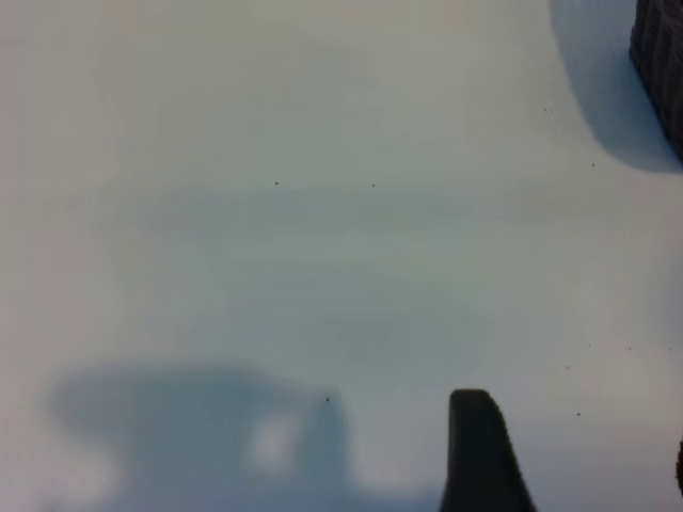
<question>For this image, determine the depth of pixel (126, 292). [cm] Roughly is fine.</question>
<answer>29 cm from the camera.</answer>
<question>the depth at pixel (287, 275) in cm? Roughly is fine.</question>
<answer>Approximately 30 cm.</answer>
<question>Depth check: which is nearer the camera, pixel (199, 334) or pixel (349, 53)?</question>
<answer>That's pixel (199, 334).</answer>
<question>How much farther from the viewer is pixel (113, 58) than pixel (567, 330) in cm? Roughly is fine.</question>
<answer>By about 9 cm.</answer>
<question>Report the depth value at pixel (116, 113). [cm] Roughly is fine.</question>
<answer>Somewhere near 35 cm.</answer>
<question>What's the 3D distance pixel (113, 58) to pixel (199, 334) in cm? Roughly is fine.</question>
<answer>Approximately 21 cm.</answer>
